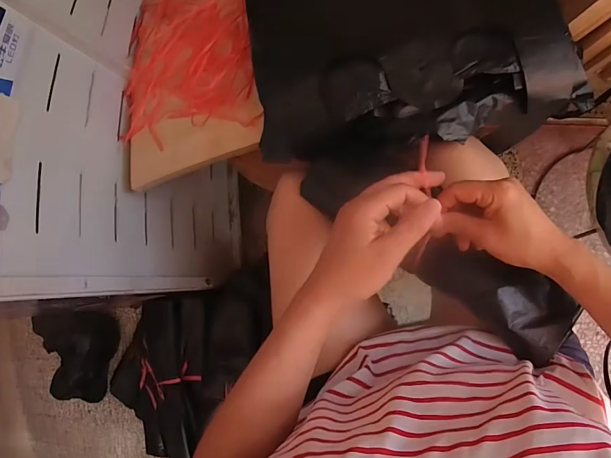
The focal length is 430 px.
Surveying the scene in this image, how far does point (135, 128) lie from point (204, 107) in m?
0.13

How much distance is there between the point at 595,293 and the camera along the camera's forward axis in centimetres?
30.1

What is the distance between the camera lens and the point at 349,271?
1.087 ft

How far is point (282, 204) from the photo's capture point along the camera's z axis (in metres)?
0.51

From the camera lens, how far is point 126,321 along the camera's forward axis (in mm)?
1113

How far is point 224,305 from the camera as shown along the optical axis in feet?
2.77

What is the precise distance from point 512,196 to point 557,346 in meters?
0.17

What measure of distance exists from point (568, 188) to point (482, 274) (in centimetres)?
60.7

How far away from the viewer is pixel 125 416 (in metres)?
1.11

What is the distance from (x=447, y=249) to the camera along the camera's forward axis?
399 millimetres

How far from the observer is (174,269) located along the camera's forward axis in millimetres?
743

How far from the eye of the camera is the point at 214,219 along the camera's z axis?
3.066 ft

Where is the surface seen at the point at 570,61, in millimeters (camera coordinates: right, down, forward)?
(268, -195, 374)

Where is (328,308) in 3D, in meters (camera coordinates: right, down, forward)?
(0.018, 0.062, 0.336)

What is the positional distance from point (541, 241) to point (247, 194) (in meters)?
0.83

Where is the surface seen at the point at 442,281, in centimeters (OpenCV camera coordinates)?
(13.4, 5.1, 40.0)

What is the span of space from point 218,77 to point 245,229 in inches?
21.72
